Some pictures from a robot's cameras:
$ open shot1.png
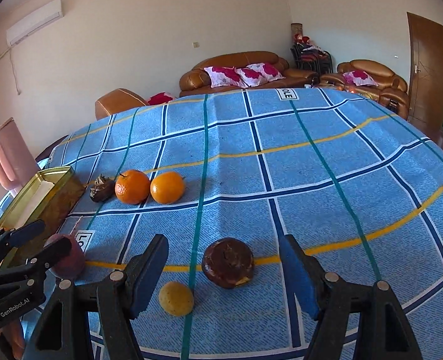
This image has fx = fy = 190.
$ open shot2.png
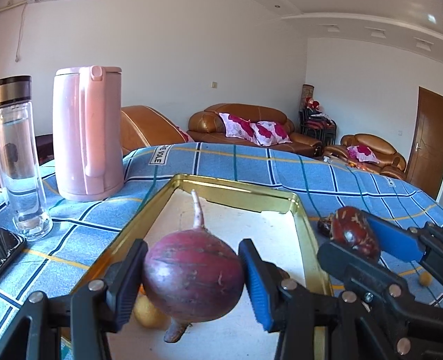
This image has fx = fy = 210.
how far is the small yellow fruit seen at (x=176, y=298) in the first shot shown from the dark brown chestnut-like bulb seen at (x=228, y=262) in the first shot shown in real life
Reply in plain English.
4cm or so.
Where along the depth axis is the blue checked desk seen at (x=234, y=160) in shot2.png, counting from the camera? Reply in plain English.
Roughly 44cm.
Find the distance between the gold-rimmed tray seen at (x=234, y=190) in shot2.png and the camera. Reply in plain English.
About 33cm.
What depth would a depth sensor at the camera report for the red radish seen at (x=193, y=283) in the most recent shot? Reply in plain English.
8cm, roughly.
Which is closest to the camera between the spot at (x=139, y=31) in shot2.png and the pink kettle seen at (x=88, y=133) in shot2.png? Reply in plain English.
Looks like the pink kettle seen at (x=88, y=133) in shot2.png.
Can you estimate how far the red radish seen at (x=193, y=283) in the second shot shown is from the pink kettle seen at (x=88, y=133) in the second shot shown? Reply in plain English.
24cm
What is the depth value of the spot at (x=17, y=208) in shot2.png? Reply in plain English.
About 17cm.
